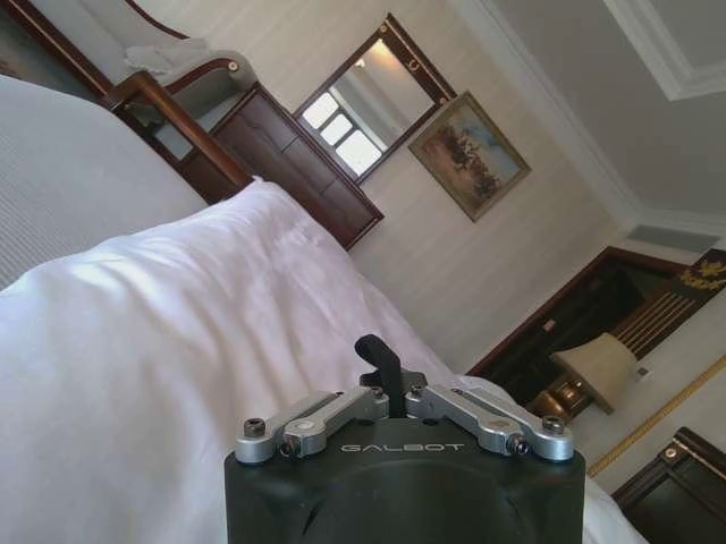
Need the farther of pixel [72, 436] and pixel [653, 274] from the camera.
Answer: pixel [653, 274]
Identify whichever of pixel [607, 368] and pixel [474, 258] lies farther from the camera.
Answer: pixel [474, 258]
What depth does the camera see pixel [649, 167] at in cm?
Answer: approximately 317 centimeters
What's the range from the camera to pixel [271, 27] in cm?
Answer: approximately 309 centimeters
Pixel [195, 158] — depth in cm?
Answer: approximately 279 centimeters
